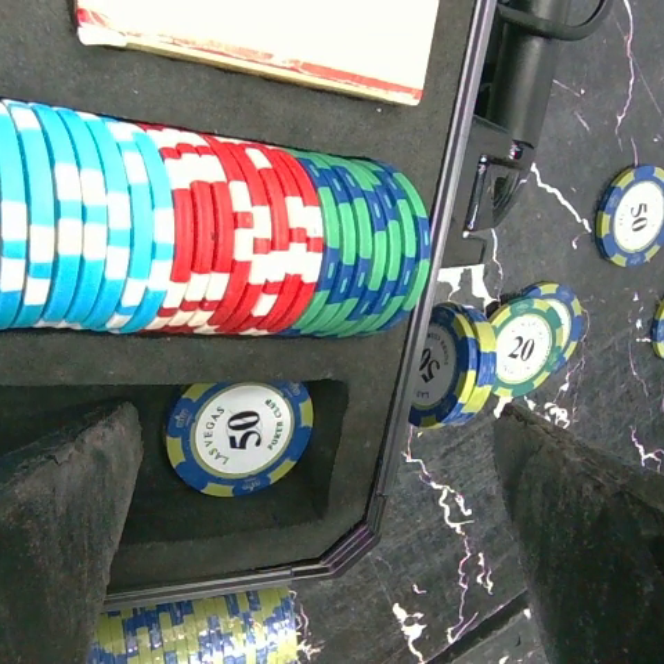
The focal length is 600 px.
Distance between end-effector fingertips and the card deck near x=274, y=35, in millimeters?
84 mm
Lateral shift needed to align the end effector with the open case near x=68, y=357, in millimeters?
left 47 mm
